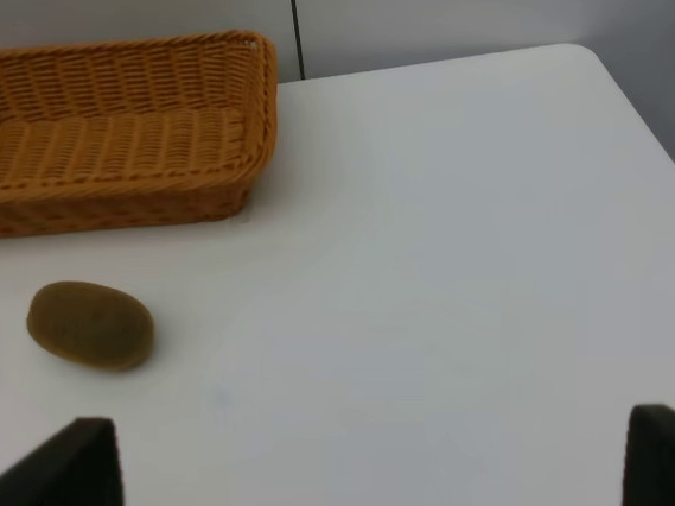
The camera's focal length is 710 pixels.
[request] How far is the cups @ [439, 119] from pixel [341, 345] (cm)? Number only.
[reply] no cups visible
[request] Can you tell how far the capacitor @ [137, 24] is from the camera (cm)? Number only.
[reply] capacitor not found
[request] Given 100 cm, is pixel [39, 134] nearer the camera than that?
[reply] yes
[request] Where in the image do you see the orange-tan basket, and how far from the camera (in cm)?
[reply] [112, 132], 63.5 cm
